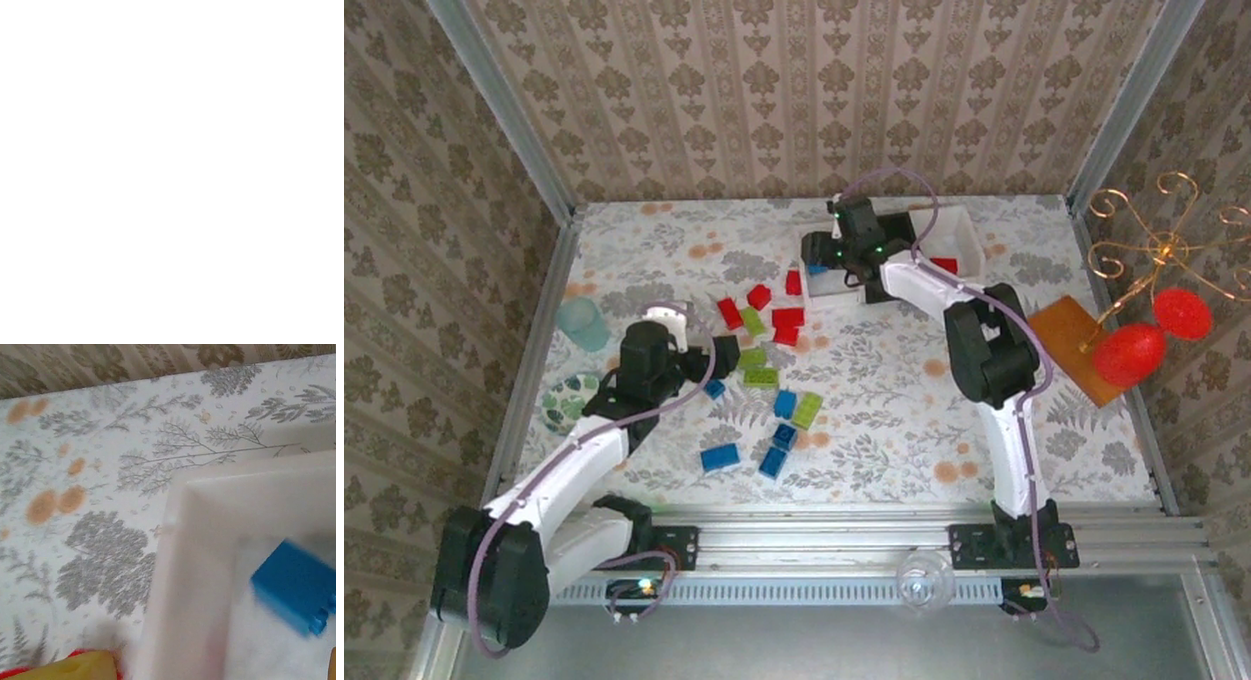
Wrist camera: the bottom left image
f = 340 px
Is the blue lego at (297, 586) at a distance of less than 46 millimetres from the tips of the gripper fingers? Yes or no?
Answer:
no
